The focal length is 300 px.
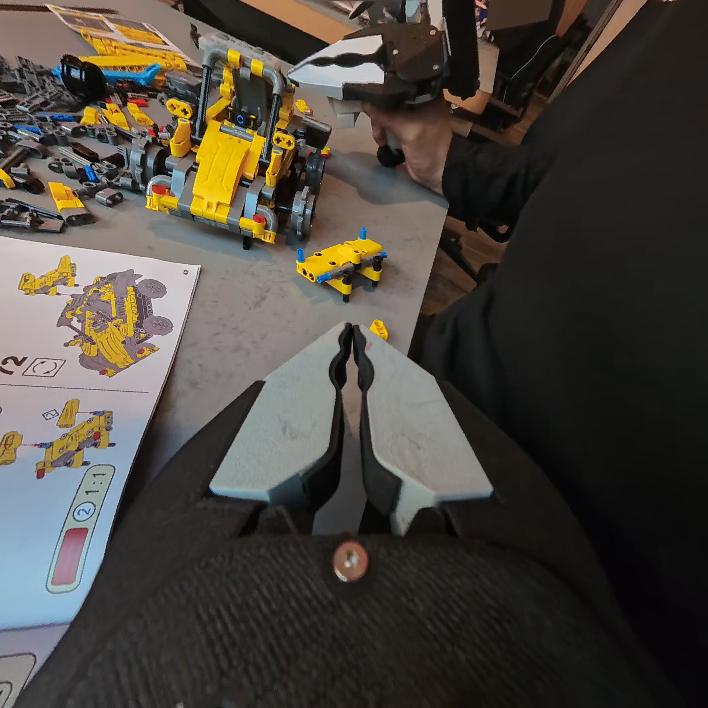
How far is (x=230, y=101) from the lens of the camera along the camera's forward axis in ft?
0.81

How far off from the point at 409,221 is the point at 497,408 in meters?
0.23

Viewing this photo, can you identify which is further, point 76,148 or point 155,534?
point 76,148

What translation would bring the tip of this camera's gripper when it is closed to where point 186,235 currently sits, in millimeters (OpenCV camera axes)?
(-124, -73, 68)

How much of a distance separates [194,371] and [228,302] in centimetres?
5.5

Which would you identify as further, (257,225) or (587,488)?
(257,225)

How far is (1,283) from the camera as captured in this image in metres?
0.16

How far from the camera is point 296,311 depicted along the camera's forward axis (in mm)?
207

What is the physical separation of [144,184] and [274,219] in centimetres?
10.0

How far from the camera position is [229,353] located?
6.83 inches

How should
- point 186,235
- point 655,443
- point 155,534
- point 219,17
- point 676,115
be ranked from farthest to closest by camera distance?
point 219,17 > point 186,235 > point 676,115 > point 655,443 > point 155,534

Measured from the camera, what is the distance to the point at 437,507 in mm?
62

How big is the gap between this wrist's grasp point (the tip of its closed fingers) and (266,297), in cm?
8.5

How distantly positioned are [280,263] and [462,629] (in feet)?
0.76

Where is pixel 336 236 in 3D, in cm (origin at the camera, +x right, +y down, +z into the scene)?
(-1.6, -10.9, 27.6)

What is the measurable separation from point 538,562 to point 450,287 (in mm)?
1548

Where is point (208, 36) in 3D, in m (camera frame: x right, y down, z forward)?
(-0.198, -0.433, 0.405)

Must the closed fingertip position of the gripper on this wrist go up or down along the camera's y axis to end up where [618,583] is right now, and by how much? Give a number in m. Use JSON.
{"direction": "down", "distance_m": 0.114}

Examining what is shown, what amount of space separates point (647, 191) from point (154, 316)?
265 millimetres

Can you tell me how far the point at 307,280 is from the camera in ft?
0.75

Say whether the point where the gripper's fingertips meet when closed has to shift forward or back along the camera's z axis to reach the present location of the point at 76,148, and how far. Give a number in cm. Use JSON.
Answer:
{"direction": "forward", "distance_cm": 7.7}

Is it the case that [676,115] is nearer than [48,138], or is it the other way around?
[676,115]

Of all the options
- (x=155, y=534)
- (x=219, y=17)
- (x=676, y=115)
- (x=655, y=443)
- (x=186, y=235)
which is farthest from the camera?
(x=219, y=17)

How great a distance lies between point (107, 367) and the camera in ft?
0.48

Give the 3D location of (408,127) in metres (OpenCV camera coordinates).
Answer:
(0.060, -0.253, 0.332)

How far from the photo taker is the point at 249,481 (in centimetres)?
6.6

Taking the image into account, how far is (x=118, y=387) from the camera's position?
0.459ft
